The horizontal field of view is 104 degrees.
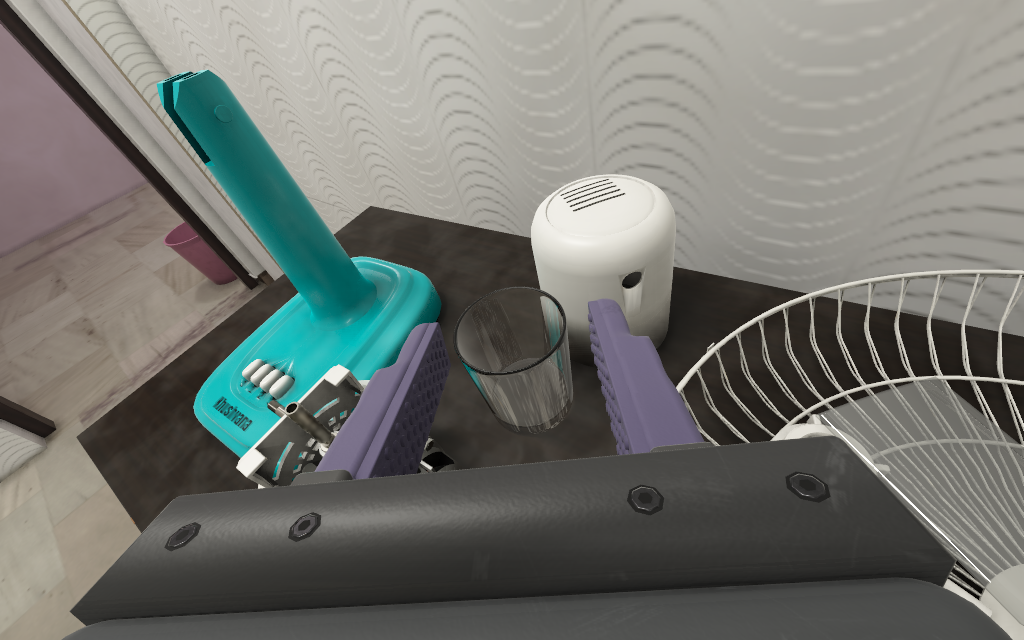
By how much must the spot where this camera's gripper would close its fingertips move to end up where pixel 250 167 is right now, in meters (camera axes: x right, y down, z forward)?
(-0.195, -0.118, 0.146)

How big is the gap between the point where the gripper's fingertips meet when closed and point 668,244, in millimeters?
174

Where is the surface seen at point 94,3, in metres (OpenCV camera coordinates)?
(-1.126, -0.854, 1.090)

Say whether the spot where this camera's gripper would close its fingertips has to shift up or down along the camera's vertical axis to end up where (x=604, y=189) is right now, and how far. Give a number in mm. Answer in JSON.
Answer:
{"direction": "up", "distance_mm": 103}

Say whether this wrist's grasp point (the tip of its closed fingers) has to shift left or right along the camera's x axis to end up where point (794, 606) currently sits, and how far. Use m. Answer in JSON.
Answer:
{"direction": "right", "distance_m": 0.027}

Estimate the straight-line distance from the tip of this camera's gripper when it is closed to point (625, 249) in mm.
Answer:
142

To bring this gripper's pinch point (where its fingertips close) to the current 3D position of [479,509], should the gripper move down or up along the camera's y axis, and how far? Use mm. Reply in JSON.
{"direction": "down", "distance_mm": 22}

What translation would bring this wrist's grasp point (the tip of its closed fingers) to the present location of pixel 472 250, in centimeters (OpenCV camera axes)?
(-5.1, -9.3, 35.6)

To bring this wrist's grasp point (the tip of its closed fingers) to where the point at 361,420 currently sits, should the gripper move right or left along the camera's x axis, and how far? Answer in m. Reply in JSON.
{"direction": "left", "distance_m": 0.040}

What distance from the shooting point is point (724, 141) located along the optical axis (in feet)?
1.380

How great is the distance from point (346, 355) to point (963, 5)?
52.6 centimetres

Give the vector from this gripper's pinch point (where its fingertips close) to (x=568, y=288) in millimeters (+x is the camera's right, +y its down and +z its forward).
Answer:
(39, -28, 141)

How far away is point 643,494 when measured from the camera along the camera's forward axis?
0.183ft

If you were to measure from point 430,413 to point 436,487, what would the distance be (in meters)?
0.067

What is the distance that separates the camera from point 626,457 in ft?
0.205

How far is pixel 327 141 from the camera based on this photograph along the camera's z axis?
93.5 centimetres

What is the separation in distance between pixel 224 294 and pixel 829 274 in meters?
2.373

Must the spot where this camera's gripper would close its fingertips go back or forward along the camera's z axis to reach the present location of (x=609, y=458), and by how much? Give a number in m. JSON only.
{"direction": "back", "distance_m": 0.090}

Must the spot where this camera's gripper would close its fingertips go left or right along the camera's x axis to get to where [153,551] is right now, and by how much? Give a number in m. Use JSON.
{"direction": "left", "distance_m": 0.057}

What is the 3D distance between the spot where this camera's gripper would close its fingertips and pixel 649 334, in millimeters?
206
